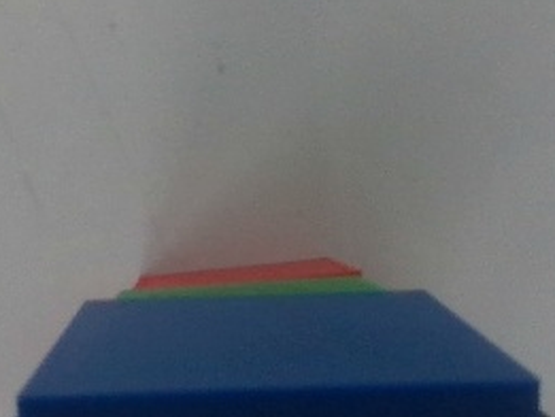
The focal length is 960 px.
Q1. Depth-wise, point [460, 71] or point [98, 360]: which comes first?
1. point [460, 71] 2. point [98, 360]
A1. 2

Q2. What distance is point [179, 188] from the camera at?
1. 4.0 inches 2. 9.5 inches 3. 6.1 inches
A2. 2

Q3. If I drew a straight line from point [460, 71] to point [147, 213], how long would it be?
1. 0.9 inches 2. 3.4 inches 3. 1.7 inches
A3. 2

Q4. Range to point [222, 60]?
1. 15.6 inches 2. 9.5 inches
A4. 2

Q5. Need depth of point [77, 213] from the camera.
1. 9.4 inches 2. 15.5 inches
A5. 1

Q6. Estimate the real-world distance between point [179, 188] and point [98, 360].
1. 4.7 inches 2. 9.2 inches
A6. 1

